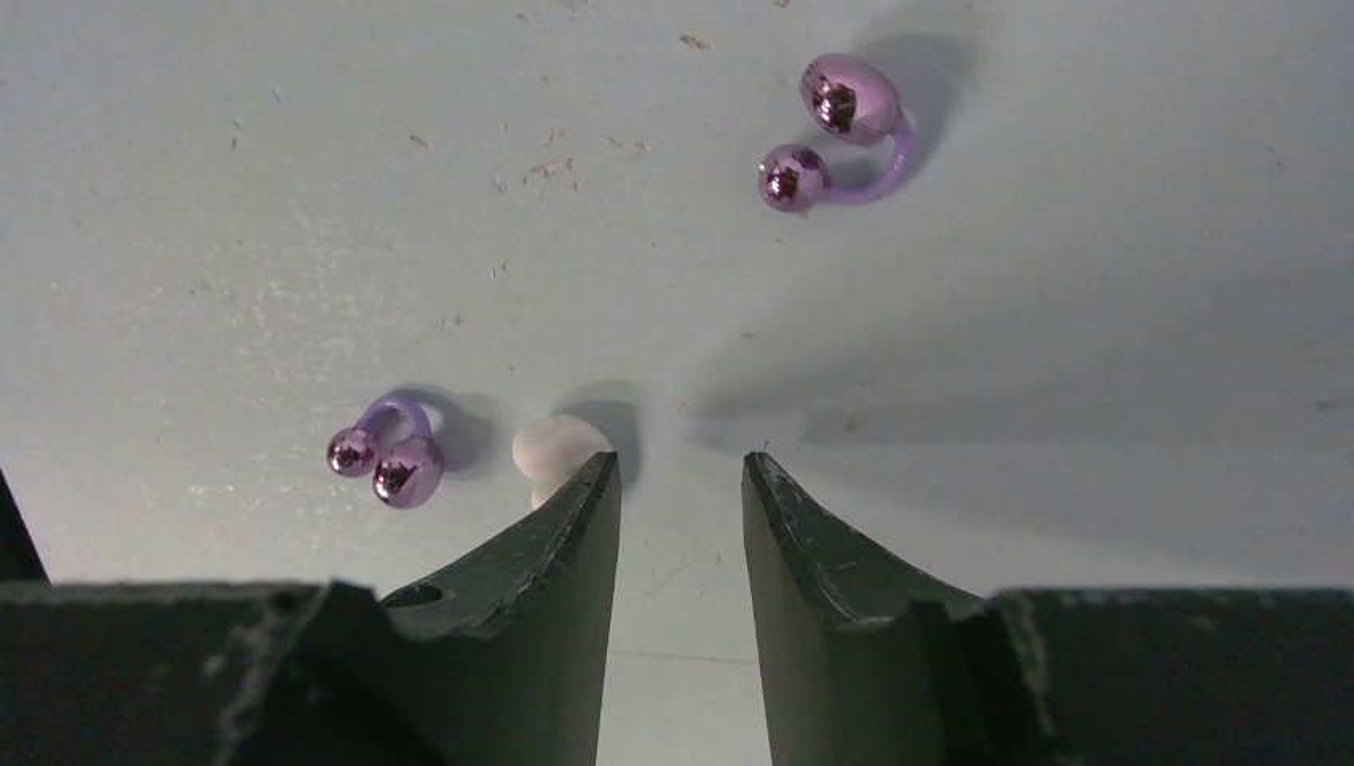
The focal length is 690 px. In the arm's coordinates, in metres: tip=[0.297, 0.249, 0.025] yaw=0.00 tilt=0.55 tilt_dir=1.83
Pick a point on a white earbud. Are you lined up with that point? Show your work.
White earbud: pixel (556, 446)
Spot straight below the gripper: (688, 440)
Offset right in the image ≈ -0.033 m
Offset up in the image ≈ -0.004 m
Image right, in the arm's axes = (cos(yaw), sin(yaw)) = (cos(0.00), sin(0.00)) = (1.000, 0.000)
Image up, in the arm's axes = (-sin(yaw), cos(yaw)) = (0.000, 1.000)
Move = offset right × image right + offset up × image up = -0.033 × (1.000, 0.000) + (-0.004) × (0.000, 1.000) = (-0.033, -0.004) m
New position = tip + move = (0.297, 0.249) + (-0.033, -0.004) = (0.264, 0.245) m
Distance to move = √((-0.033)² + (-0.004)²) = 0.033 m
Lined up (within 0.02 m)? 0.033 ≥ 0.02, so no
